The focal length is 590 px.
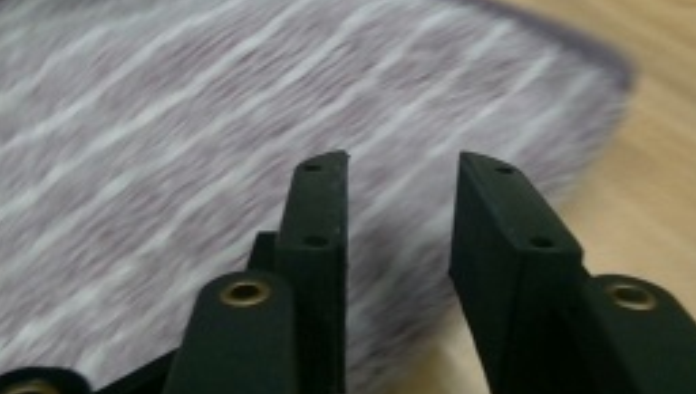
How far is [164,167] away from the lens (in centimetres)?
13.1

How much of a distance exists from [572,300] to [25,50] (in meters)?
0.142

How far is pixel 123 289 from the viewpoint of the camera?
0.102 m

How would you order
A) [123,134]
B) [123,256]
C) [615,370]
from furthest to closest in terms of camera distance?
[123,134] > [123,256] > [615,370]

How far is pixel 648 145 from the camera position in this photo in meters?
0.147

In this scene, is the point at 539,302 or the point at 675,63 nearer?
the point at 539,302

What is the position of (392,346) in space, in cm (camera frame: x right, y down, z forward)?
(0.9, 2.9, 11.4)

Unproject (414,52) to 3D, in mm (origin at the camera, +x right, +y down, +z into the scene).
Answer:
(17, -37, 149)

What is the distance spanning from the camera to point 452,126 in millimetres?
134

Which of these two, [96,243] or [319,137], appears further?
[319,137]

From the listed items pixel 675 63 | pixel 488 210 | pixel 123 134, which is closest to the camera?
pixel 488 210

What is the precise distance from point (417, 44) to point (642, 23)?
7.4 cm

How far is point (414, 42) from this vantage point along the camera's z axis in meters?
0.151

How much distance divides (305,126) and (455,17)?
5.2 cm

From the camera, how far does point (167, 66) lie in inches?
5.70

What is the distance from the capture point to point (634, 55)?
0.164 metres

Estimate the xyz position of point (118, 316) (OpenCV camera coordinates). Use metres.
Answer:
(-0.038, 0.020, 0.098)

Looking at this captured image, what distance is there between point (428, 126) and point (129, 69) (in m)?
0.074

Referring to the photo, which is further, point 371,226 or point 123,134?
point 123,134

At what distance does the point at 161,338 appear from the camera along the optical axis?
9.7 cm

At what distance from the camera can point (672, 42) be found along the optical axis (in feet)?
0.550

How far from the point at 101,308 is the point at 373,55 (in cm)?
8.7
